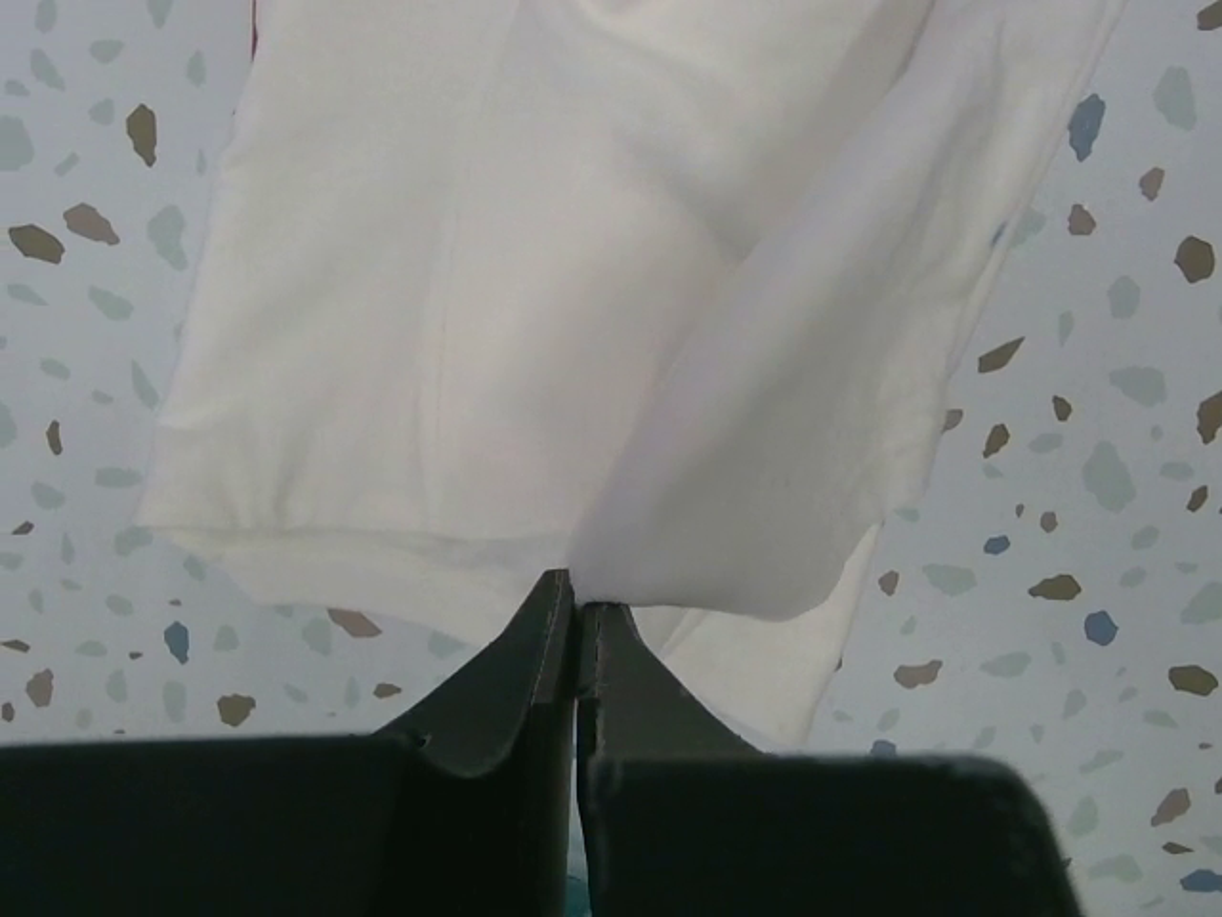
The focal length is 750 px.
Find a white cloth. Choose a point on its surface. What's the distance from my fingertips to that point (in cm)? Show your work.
Where the fingertips would meet: pixel (582, 587), depth: about 14.8 cm
White cloth: pixel (600, 287), depth: about 26.6 cm
Forward = object depth - fingertip depth = 26.6 - 14.8 = 11.8 cm
Right of the fingertips: about 0.0 cm
Down from the fingertips: about -8.8 cm
Distance = sqrt(forward^2 + right^2 + down^2) = sqrt(11.8^2 + 0.0^2 + (-8.8)^2) = 14.7 cm
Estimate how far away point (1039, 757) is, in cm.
31.0
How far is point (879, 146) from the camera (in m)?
0.23
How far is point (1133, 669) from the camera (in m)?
0.30
